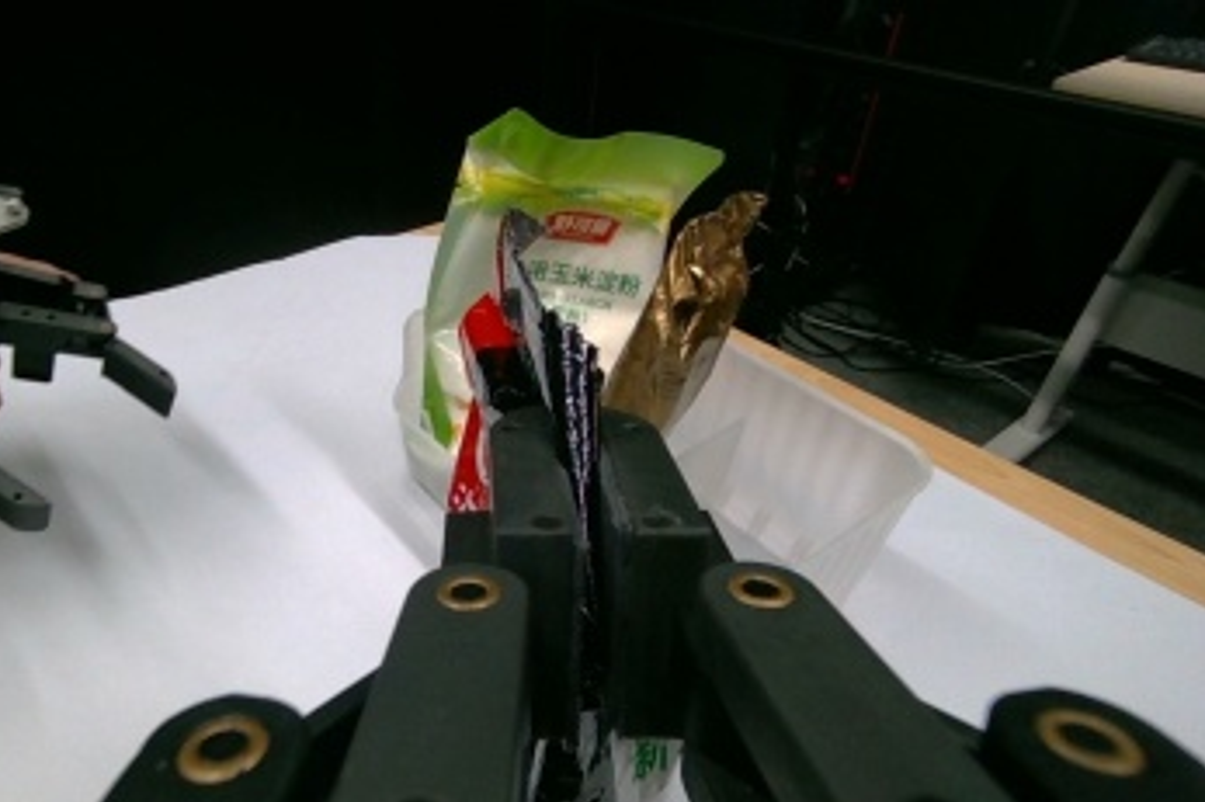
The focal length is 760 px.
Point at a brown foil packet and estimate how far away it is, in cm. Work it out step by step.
Location: (699, 289)
Opposite edges: (658, 288), (731, 322)
Span in the image = √((731 − 658)² + (322 − 288)²) = 81 px
Real span ≈ 3.1 cm
Depth = focal length × real span ÷ span in the image = 760 × 3.1 ÷ 81 = 29.1 cm
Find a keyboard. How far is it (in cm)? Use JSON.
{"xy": [1185, 53], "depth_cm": 111.4}
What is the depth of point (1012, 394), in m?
1.72
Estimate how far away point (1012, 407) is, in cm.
168.1
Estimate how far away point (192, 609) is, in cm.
34.9
